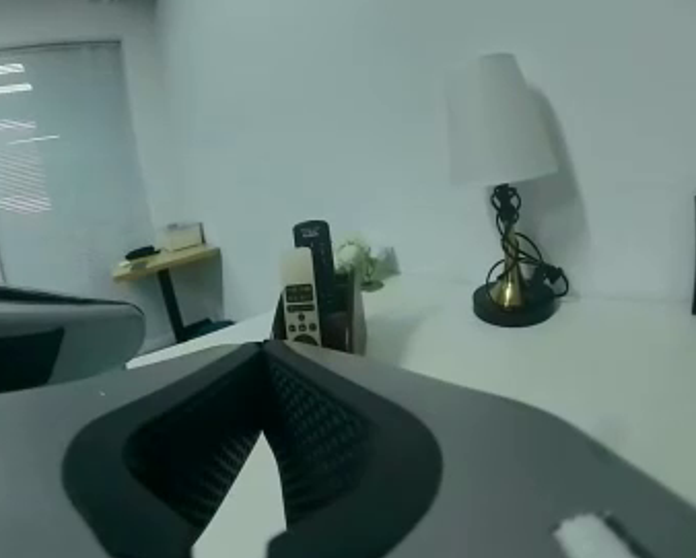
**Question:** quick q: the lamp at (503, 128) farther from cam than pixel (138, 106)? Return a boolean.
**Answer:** false

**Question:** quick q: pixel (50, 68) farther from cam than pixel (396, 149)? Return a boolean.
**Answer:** true

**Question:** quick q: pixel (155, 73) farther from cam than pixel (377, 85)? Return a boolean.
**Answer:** true

